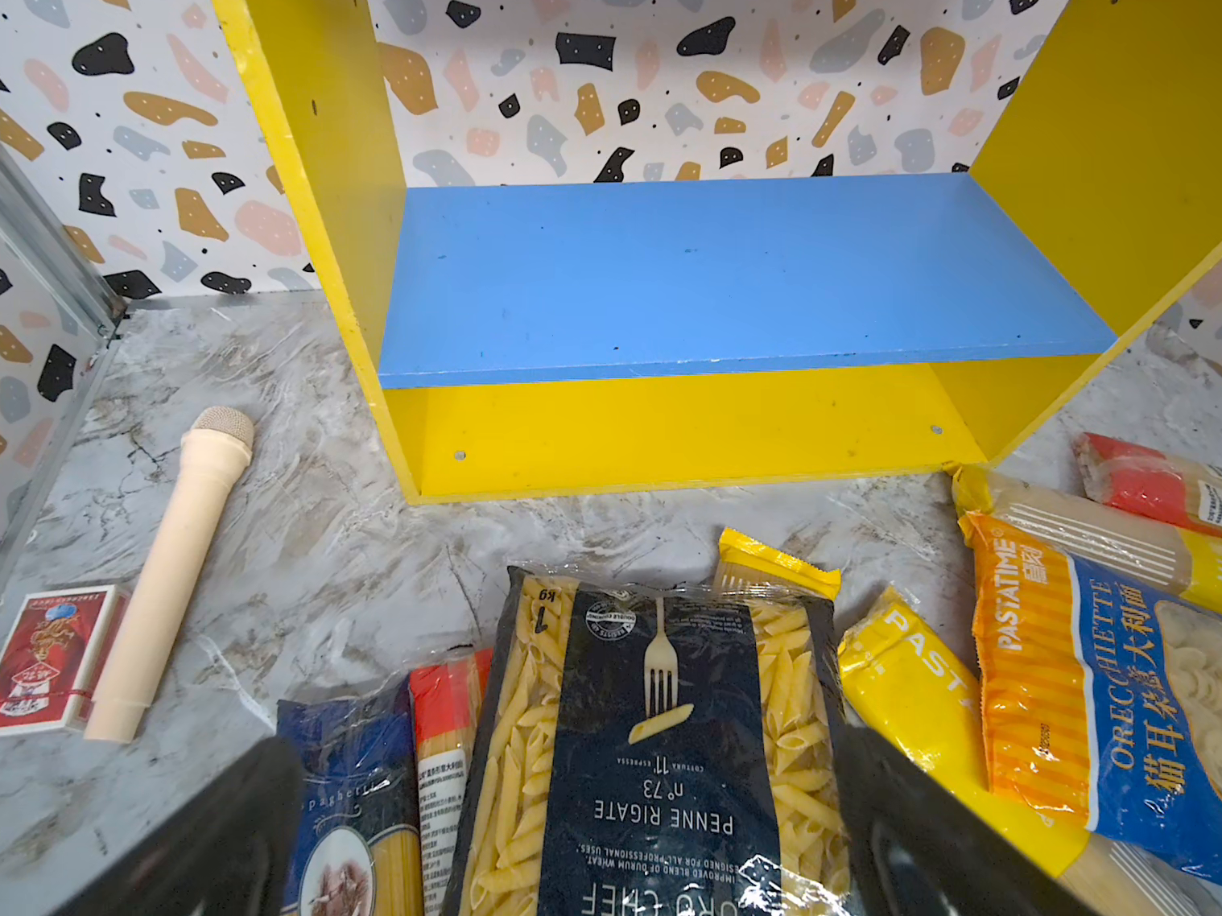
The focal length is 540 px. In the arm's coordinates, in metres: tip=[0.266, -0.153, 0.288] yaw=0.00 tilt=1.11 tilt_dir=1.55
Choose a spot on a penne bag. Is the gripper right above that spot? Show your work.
Penne bag: at (653, 784)
Spot straight below the gripper: (548, 855)
Error right in the image ≈ 0.051 m
Error up in the image ≈ 0.026 m
Image right, in the arm's axes = (cos(yaw), sin(yaw)) = (cos(0.00), sin(0.00)) = (1.000, 0.000)
Image up, in the arm's axes = (-sin(yaw), cos(yaw)) = (0.000, 1.000)
Move = error right · image right + error up · image up = 0.051 · (1.000, 0.000) + 0.026 · (0.000, 1.000) = (0.051, 0.026) m
Goal = tip + move = (0.266, -0.153) + (0.051, 0.026) = (0.317, -0.127) m
Distance to move = √(0.051² + 0.026²) = 0.057 m
Lined up (within 0.02 m)? 0.057 ≥ 0.02, so no
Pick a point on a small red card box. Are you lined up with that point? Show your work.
Small red card box: at (41, 687)
Spot straight below the gripper: (548, 855)
Error right in the image ≈ -0.325 m
Error up in the image ≈ 0.090 m
Image right, in the arm's axes = (cos(yaw), sin(yaw)) = (cos(0.00), sin(0.00)) = (1.000, 0.000)
Image up, in the arm's axes = (-sin(yaw), cos(yaw)) = (0.000, 1.000)
Move = error right · image right + error up · image up = -0.325 · (1.000, 0.000) + 0.090 · (0.000, 1.000) = (-0.325, 0.090) m
Goal = tip + move = (0.266, -0.153) + (-0.325, 0.090) = (-0.059, -0.063) m
Distance to move = √((-0.325)² + 0.090²) = 0.337 m
Lined up (within 0.02 m)? 0.337 ≥ 0.02, so no
